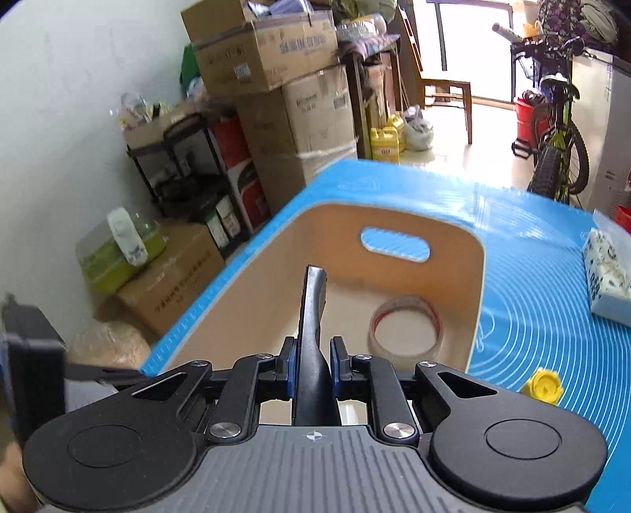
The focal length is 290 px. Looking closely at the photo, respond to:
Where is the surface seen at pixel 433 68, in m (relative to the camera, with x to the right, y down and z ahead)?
(1.155, -2.059, 2.185)

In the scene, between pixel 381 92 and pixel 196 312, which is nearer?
pixel 196 312

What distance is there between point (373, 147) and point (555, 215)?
111.7 cm

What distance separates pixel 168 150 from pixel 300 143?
1.446 feet

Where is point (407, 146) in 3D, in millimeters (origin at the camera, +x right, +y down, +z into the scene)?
(537, -766, 1554)

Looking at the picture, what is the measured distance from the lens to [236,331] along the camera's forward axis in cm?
26.9

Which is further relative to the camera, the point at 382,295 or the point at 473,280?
the point at 382,295

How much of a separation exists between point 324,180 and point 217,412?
1.898 feet

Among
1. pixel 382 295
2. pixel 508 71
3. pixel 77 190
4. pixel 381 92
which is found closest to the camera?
pixel 382 295

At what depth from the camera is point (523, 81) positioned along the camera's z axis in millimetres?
1803

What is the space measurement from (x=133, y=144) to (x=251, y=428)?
1.159 m

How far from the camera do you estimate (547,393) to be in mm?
208

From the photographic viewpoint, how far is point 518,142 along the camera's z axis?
2.536 feet

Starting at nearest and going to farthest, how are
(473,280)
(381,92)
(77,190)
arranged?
(473,280), (77,190), (381,92)

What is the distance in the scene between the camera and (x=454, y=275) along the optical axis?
0.936ft

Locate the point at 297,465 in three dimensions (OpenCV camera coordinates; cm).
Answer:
(-0.3, 3.6, 4.8)

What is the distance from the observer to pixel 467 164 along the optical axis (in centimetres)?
143.1

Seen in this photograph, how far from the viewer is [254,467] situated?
0.046 metres

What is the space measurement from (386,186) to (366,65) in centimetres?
112.0

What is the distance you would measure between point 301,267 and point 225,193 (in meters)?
0.893

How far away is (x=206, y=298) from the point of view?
418 mm

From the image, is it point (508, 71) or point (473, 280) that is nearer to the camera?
point (473, 280)

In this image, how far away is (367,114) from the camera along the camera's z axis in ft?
4.426
